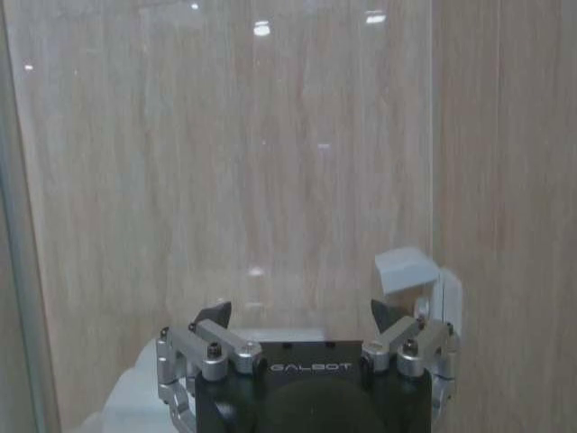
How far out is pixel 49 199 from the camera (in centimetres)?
43.8

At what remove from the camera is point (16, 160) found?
0.420m

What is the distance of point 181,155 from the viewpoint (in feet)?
1.385

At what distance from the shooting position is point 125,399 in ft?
1.066

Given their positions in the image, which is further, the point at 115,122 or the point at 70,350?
the point at 70,350

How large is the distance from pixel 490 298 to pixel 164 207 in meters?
0.459

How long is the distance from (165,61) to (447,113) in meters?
0.383

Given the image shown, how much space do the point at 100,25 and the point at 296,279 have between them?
1.213 ft

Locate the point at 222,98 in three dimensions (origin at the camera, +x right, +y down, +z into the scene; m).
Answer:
(-0.096, -0.128, 0.409)

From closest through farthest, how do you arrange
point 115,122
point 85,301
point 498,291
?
point 498,291 < point 115,122 < point 85,301

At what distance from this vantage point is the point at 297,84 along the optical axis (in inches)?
15.77

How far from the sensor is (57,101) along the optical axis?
408 millimetres

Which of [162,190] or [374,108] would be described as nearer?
[374,108]

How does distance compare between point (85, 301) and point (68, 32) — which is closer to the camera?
point (68, 32)

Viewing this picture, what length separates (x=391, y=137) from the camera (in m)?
0.397

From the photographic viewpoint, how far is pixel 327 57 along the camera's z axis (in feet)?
1.291

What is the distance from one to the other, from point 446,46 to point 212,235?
0.369 metres

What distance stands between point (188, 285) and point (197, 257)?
3.6 centimetres

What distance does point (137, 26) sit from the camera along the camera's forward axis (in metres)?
0.392

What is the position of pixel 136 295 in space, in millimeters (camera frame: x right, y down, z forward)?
(-239, 86, 452)

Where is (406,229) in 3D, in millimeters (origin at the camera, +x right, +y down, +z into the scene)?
(160, 8, 409)

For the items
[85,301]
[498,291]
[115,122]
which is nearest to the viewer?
[498,291]

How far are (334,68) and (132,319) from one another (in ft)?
1.359
